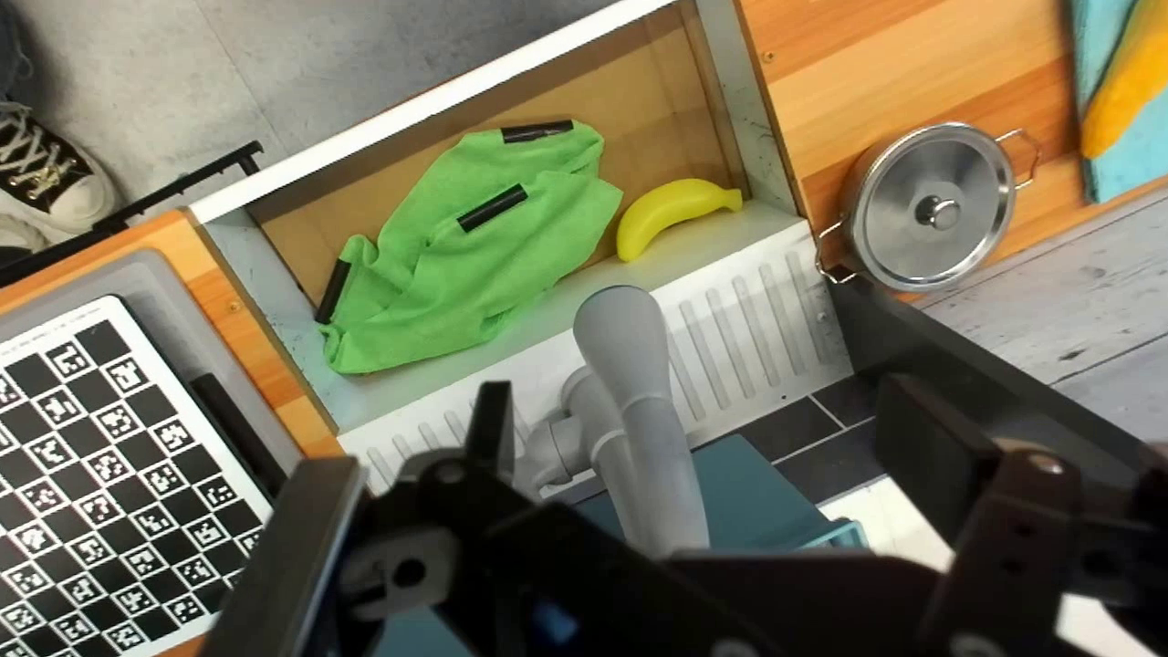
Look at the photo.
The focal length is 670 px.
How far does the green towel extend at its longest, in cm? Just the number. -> 24.7
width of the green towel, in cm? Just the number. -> 11.1
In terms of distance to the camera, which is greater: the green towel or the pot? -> green towel
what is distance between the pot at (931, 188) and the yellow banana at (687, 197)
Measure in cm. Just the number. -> 15.4
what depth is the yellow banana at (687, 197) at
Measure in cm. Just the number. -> 47.1
